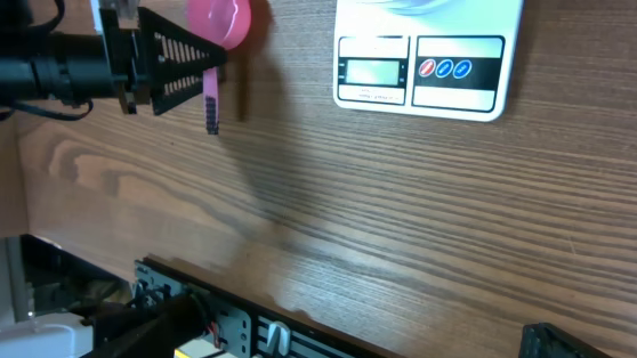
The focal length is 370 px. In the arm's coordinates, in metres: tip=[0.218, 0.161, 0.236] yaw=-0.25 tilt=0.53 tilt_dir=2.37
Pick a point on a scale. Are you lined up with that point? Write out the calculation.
Scale: at (422, 55)
Spot straight below the gripper: (488, 201)
Gap right in the picture ~ -0.054 m
Gap up in the picture ~ 0.118 m
Picture right, in the arm's axes = (cos(yaw), sin(yaw)) = (cos(-0.25), sin(-0.25)) = (0.969, -0.247)
Picture up, in the arm's axes = (-sin(yaw), cos(yaw)) = (0.247, 0.969)
Move = gap right * picture right + gap up * picture up = -0.054 * (0.969, -0.247) + 0.118 * (0.247, 0.969) = (-0.023, 0.128) m
Goal = tip + move = (0.218, 0.161) + (-0.023, 0.128) = (0.195, 0.289) m
Length of the move = sqrt((-0.023)**2 + 0.128**2) = 0.130 m
Lined up (within 0.02 m)? 0.130 >= 0.02, so no
